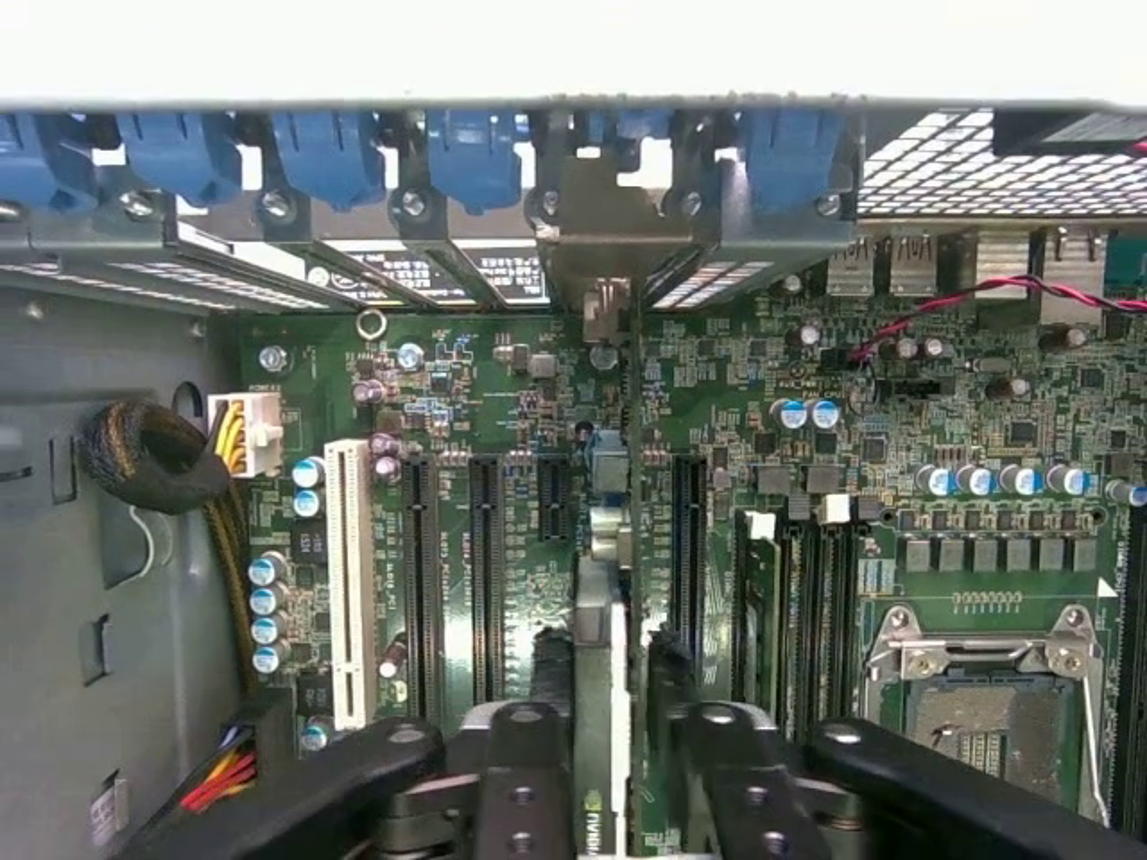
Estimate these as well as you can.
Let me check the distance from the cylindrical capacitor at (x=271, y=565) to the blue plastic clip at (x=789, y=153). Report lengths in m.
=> About 0.185m
